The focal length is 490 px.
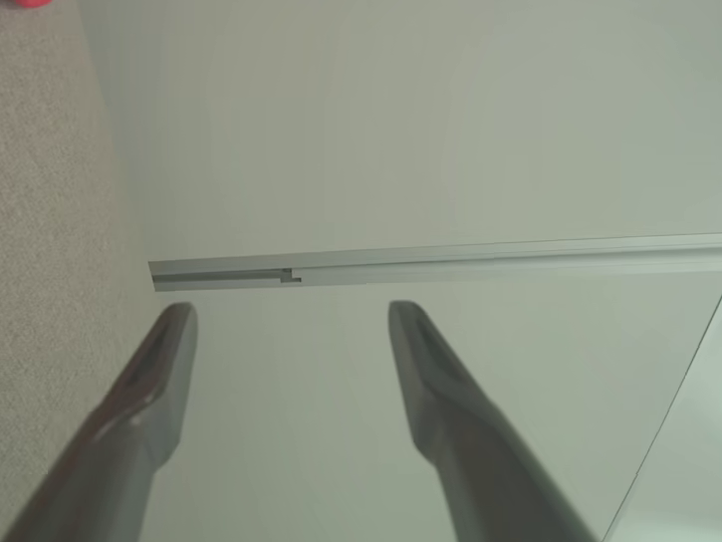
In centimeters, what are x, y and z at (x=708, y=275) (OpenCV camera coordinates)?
(60.0, 0.8, 90.4)

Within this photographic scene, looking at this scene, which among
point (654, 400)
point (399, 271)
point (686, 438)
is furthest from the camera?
point (686, 438)

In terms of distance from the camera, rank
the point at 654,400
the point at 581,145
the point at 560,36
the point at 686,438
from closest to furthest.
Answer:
the point at 560,36
the point at 581,145
the point at 654,400
the point at 686,438

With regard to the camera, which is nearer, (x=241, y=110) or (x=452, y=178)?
(x=241, y=110)

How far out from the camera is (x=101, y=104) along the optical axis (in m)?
0.357

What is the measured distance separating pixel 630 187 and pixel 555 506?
0.835 meters

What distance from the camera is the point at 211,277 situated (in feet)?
2.601

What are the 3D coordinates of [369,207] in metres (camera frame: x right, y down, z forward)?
(0.013, -0.095, 0.750)

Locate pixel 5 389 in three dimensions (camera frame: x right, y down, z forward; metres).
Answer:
(-0.154, 0.052, 0.194)

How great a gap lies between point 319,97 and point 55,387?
52.0cm

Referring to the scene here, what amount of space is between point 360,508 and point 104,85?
103.5cm

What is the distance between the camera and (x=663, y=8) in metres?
0.654

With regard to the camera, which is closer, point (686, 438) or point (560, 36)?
point (560, 36)

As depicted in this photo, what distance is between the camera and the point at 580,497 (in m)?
1.206

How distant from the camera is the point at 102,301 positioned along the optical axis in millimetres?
302

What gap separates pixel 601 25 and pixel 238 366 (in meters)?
0.761

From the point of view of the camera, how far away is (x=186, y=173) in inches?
26.80

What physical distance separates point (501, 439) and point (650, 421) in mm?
1222

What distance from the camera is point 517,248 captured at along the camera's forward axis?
2.717ft

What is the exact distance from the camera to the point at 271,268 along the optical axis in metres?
0.790

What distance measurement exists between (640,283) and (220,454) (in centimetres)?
87.2

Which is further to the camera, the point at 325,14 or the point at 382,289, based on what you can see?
the point at 382,289

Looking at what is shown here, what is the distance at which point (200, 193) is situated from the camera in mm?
699
